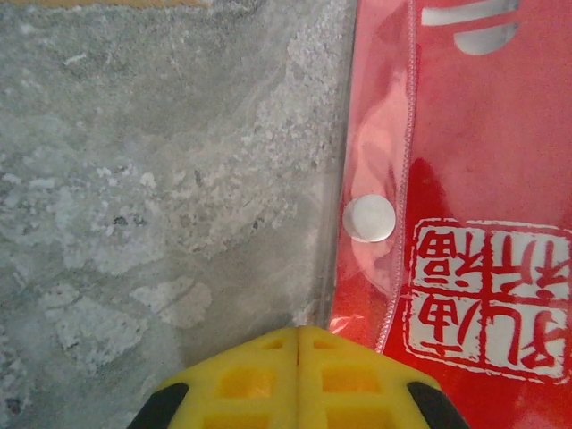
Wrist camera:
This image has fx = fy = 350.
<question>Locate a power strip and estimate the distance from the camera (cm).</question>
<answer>I can't tell, because I don't see any power strip.</answer>
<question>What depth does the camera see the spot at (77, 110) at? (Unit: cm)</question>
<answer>6.7cm</answer>
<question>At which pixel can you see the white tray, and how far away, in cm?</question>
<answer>I can't tell, because I don't see any white tray.</answer>
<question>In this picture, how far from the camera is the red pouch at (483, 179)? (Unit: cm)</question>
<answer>8.8cm</answer>
